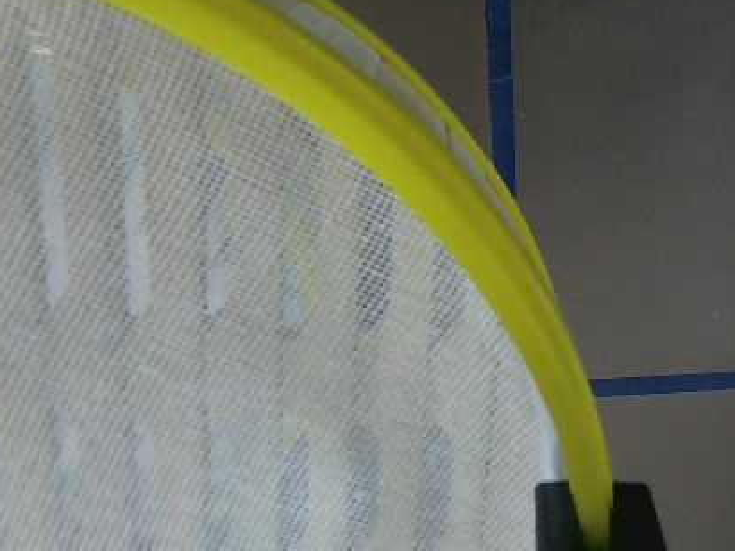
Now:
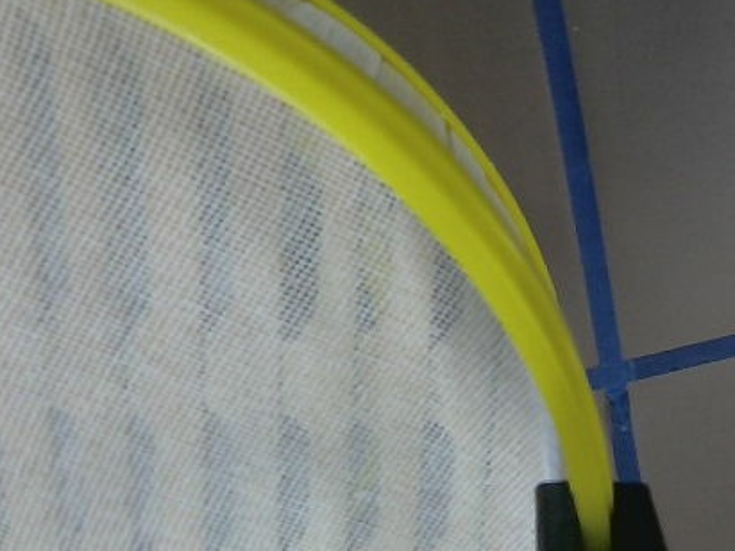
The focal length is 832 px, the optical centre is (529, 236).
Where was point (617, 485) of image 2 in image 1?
on the gripper
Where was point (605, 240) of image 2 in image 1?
hidden
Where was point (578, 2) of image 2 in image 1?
[527, 94]
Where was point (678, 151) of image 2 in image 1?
[593, 225]
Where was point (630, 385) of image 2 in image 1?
hidden
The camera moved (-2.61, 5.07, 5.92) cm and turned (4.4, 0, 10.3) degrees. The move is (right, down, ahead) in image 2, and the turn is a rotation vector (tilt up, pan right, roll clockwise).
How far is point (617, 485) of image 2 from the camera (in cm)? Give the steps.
Same point in image 1: it moves with the camera, so can't triangulate
Estimated depth ≈ 15.6 cm
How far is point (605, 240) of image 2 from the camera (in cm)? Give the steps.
Same point in image 1: hidden, so can't triangulate
Estimated depth ≈ 32.1 cm
